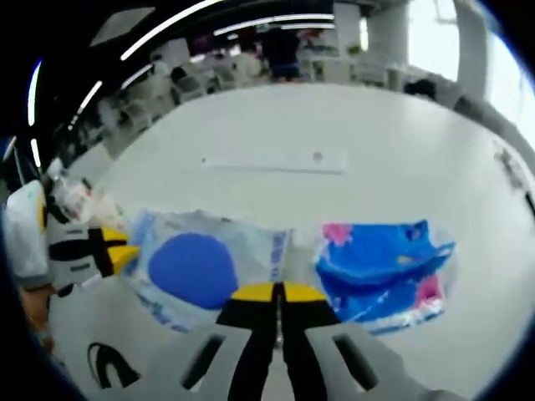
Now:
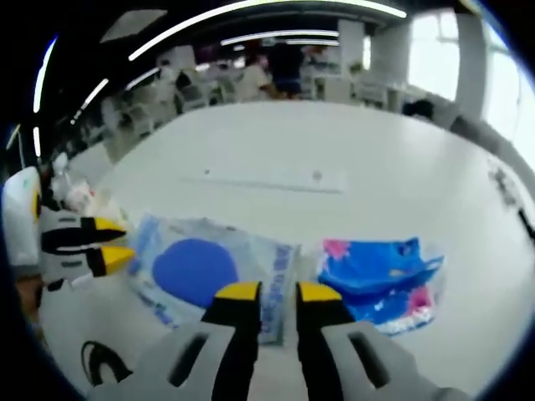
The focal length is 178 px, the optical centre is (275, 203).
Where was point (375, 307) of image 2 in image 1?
[379, 299]
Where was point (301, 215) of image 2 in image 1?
[300, 198]
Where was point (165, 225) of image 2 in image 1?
[160, 221]
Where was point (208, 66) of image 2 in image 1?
[203, 57]
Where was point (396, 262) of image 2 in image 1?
[403, 248]
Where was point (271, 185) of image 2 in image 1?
[268, 168]
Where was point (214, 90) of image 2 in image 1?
[211, 80]
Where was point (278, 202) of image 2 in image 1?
[276, 186]
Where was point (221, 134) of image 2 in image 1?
[216, 121]
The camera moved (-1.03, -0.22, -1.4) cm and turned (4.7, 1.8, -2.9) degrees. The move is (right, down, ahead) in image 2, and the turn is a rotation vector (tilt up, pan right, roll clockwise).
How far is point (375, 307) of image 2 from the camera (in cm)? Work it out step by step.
Match in image 1: (379, 299)
Lens distortion: too large to triangulate
Depth ≈ 12.3 cm
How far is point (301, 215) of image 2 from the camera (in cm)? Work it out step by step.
Match in image 1: (300, 198)
Lens distortion: small
Corrected for the turn = (300, 198) rotated by (-4.7, -1.8, 2.9) degrees = (294, 214)
Parallax in x = 294 - 301 = -7 px, too small to triangulate
Depth ≈ 22.3 cm
